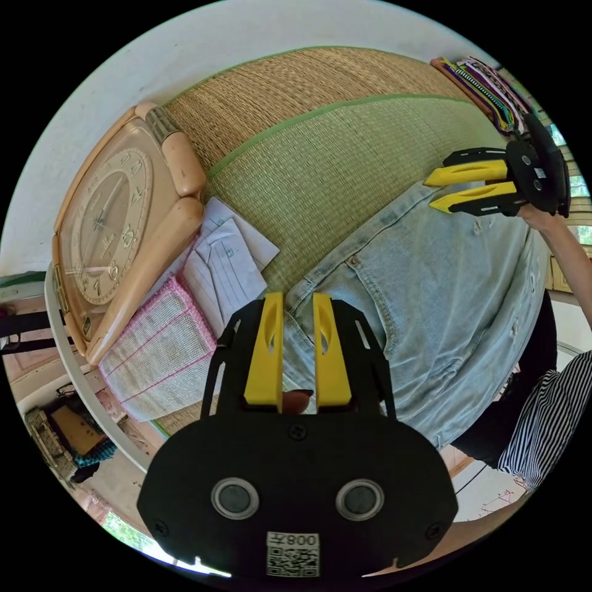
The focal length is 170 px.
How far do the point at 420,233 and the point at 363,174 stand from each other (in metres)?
0.113

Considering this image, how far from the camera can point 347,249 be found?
198 mm

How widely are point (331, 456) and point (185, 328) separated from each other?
212 mm

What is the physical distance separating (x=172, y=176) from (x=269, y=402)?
218 mm

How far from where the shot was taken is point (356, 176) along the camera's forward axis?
18.7cm

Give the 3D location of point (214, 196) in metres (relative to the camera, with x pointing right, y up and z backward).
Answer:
(-0.109, 0.136, -0.182)

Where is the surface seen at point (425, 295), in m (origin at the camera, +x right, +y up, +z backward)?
(0.176, 0.009, -0.205)

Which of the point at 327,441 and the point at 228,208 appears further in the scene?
the point at 228,208

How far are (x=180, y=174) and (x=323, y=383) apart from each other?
0.211 metres

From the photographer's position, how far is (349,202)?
0.634 ft

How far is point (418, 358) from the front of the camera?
209mm

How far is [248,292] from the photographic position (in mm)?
194

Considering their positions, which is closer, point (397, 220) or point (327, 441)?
point (327, 441)

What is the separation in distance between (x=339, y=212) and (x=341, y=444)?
0.726 feet

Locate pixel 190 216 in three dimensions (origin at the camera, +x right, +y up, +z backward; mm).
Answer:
(-100, 79, -129)

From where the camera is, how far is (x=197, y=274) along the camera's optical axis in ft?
0.626

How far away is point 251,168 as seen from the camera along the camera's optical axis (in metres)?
0.180

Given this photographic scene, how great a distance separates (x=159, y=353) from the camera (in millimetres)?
190

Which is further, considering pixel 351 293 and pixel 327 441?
pixel 351 293

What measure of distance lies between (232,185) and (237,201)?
0.027 meters

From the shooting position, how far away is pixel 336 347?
0.083m
